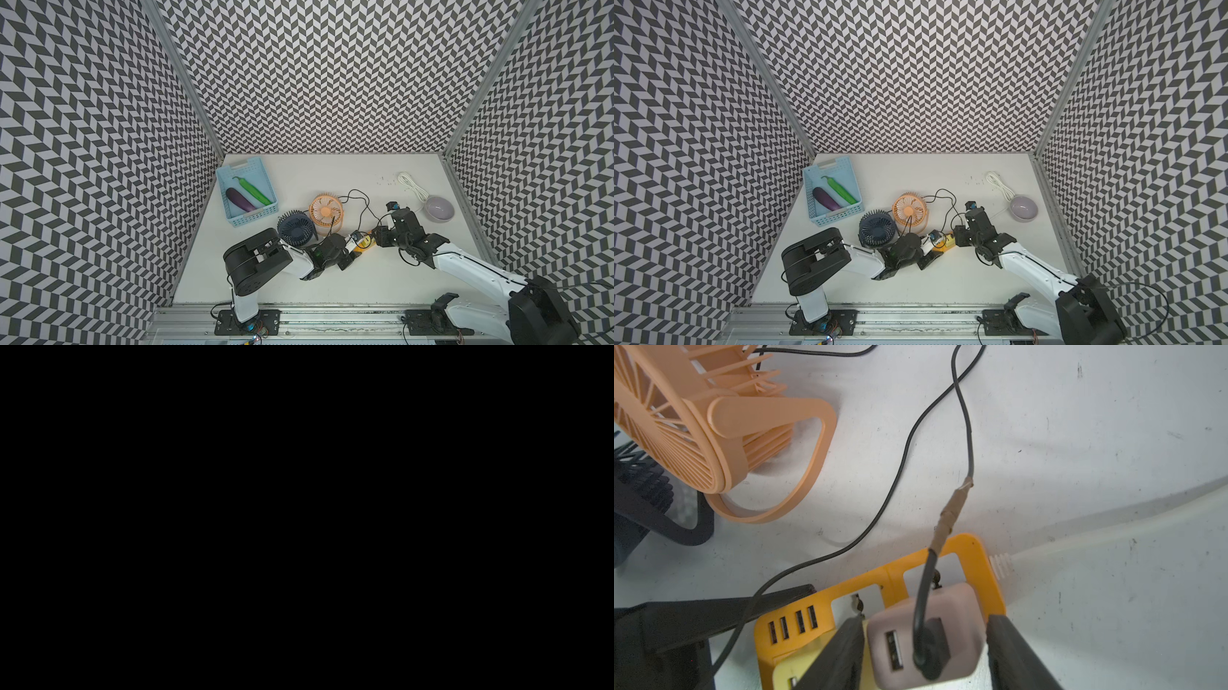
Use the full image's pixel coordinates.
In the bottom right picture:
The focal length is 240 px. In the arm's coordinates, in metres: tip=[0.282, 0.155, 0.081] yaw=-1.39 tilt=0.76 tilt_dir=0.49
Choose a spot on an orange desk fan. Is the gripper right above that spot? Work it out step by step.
Orange desk fan: pixel (654, 381)
Going straight down, the gripper lands at: (918, 625)
Error right in the picture ~ -0.118 m
Error up in the picture ~ 0.097 m
Picture right, in the arm's axes = (cos(yaw), sin(yaw)) = (cos(-1.39), sin(-1.39)) = (0.180, -0.984)
Picture up, in the arm's axes = (-sin(yaw), cos(yaw)) = (0.984, 0.180)
Move = error right * picture right + error up * picture up = -0.118 * (0.180, -0.984) + 0.097 * (0.984, 0.180) = (0.074, 0.134) m
Target = tip + move = (0.282, 0.155) + (0.074, 0.134) = (0.356, 0.289) m
Length of the move = sqrt(0.074**2 + 0.134**2) = 0.153 m
Lined up (within 0.02 m)? 0.153 >= 0.02, so no
